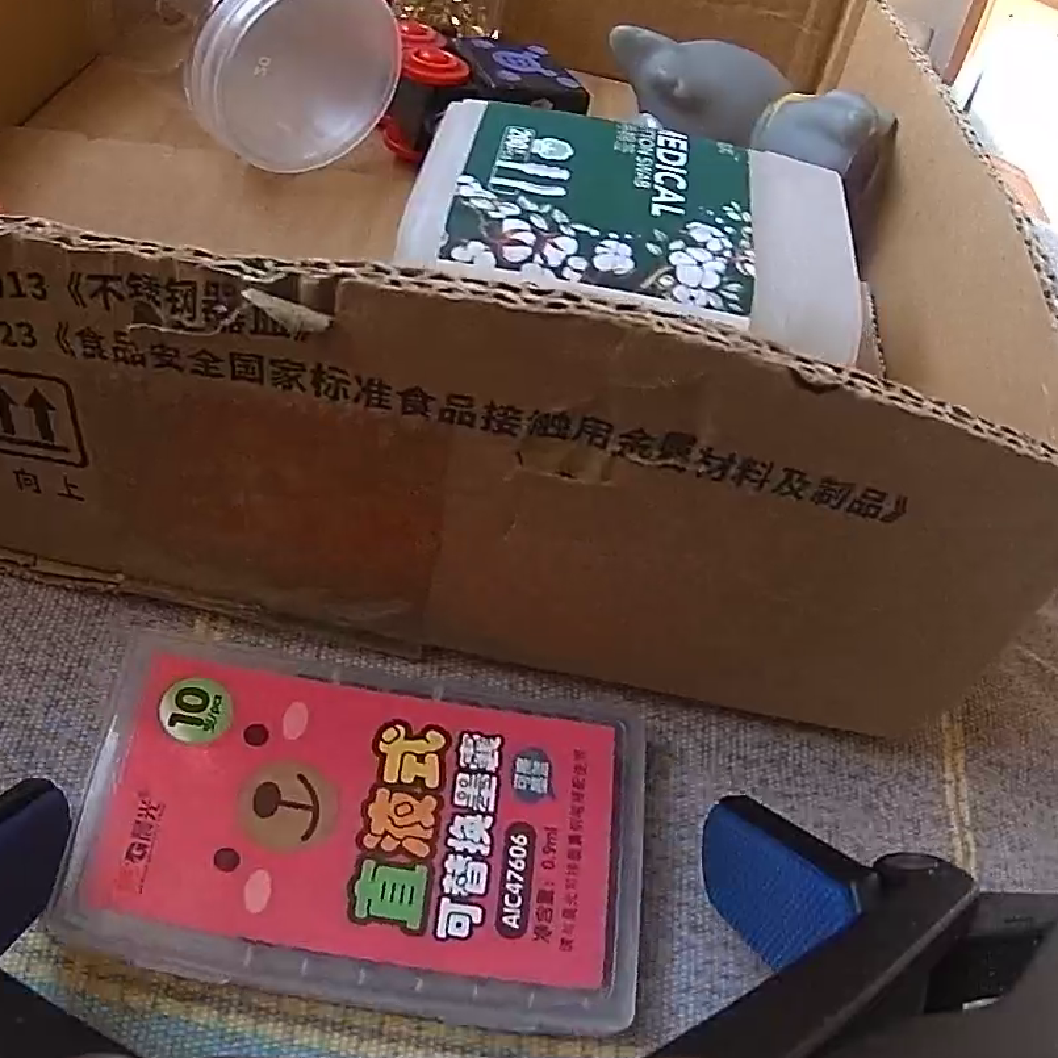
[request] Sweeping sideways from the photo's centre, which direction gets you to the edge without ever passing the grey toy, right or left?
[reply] left
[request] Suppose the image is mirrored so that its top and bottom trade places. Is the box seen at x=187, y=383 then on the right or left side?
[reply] left
